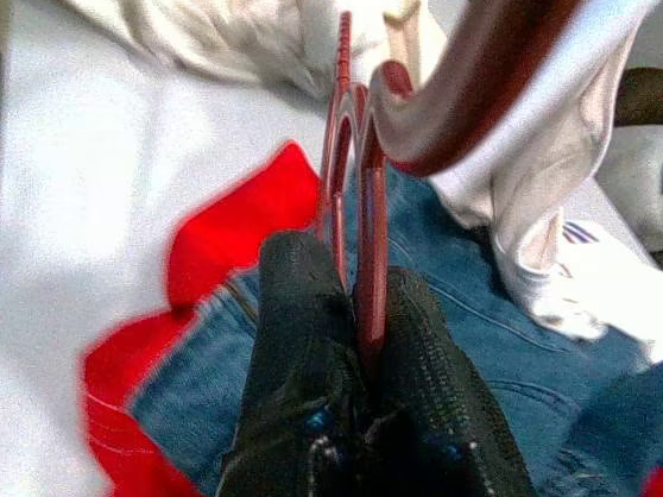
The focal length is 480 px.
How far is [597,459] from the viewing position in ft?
0.65

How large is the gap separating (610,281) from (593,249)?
0.111 ft

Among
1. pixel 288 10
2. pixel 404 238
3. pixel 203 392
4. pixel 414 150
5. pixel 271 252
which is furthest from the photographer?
pixel 288 10

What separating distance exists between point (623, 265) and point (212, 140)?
0.40 metres

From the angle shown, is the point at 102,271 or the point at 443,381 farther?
the point at 102,271

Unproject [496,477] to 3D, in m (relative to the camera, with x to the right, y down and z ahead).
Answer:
(0.018, 0.025, 0.054)

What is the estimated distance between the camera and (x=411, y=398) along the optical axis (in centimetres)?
6.1

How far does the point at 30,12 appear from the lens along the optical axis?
31.1 cm

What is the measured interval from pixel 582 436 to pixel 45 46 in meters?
0.37

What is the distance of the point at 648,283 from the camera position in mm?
489

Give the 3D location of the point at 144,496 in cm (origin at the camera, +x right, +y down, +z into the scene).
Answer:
(-6.6, 8.7, 16.7)

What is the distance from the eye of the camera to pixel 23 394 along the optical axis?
19.3 centimetres

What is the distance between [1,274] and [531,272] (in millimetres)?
305

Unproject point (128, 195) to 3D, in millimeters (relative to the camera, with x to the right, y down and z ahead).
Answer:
(-118, -31, 273)

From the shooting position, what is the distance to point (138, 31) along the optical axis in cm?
34.0

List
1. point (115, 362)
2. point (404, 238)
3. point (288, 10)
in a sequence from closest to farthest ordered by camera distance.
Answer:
point (115, 362)
point (404, 238)
point (288, 10)

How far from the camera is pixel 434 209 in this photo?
334mm

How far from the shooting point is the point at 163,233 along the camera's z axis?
0.889 feet

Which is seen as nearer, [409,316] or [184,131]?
[409,316]

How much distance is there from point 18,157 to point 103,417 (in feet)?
0.50

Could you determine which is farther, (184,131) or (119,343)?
(184,131)

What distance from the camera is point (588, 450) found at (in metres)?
0.20

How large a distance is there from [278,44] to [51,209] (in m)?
0.25
